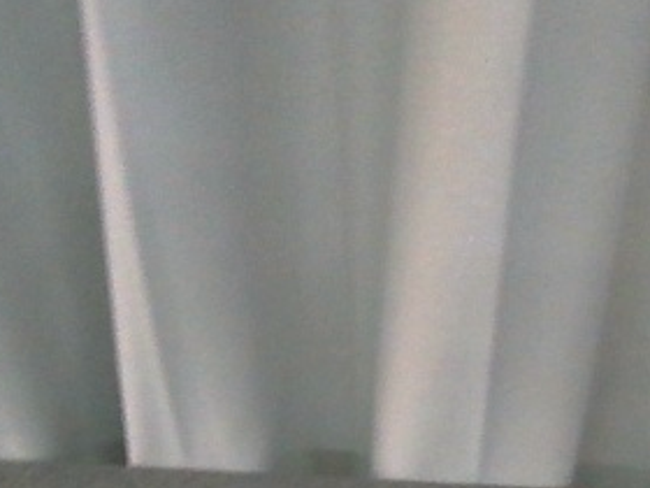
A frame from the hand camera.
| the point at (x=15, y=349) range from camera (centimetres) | 54 |
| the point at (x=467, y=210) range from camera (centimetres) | 44 |
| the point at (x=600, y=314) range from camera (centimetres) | 48 |
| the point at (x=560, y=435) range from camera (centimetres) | 52 |
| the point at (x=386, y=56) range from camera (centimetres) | 45 |
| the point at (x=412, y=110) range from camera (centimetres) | 44 |
